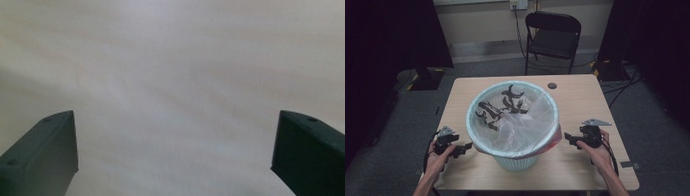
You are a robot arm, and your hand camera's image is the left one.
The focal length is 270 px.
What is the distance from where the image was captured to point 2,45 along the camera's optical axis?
212 millimetres

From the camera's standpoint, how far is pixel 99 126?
160mm

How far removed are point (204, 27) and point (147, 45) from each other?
0.146 ft

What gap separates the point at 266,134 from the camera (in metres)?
0.15

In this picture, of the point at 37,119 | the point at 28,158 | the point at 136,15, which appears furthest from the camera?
the point at 136,15

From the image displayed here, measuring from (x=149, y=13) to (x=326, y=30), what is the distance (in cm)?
12.6

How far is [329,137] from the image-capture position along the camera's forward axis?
0.08m

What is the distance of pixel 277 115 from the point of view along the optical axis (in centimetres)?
15.5

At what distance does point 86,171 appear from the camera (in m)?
0.14

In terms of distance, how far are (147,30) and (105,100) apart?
68 mm

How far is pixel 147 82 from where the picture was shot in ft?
0.58

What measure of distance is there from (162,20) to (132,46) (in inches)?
1.34

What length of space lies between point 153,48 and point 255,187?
0.11 meters

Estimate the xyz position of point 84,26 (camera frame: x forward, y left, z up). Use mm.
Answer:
(215, 72, 59)

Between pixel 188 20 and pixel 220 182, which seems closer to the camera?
pixel 220 182

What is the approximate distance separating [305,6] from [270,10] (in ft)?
0.08

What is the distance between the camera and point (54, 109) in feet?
0.56

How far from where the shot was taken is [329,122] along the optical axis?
0.15m

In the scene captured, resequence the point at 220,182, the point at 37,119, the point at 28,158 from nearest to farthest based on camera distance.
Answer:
1. the point at 28,158
2. the point at 220,182
3. the point at 37,119

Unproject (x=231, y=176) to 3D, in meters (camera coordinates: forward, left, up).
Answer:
(0.137, -0.030, -0.040)

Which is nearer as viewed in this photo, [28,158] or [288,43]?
[28,158]

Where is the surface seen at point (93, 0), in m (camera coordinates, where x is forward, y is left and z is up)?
(0.234, 0.070, 0.086)

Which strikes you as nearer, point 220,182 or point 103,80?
point 220,182
